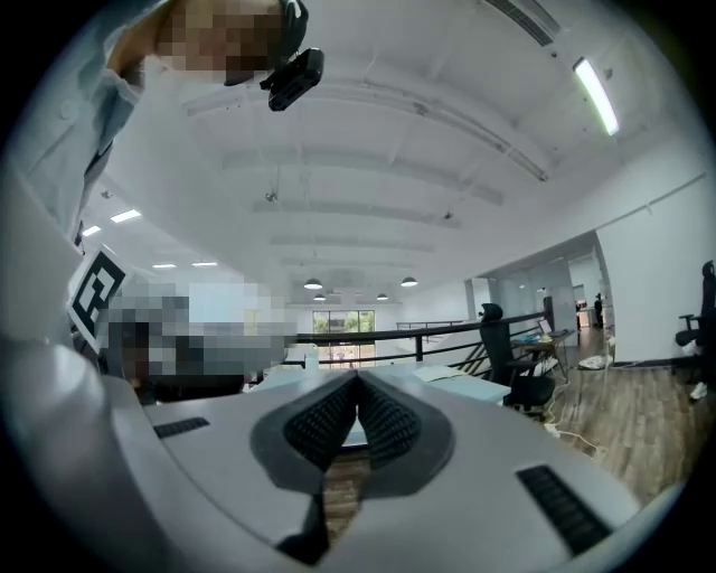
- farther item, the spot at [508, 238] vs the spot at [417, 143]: The spot at [508, 238]
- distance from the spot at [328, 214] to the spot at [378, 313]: 546 centimetres
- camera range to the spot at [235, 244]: 319 centimetres
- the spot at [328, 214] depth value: 400 centimetres
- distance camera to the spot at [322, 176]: 282 centimetres
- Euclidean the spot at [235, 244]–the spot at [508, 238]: 615 centimetres
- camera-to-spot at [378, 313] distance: 815 centimetres
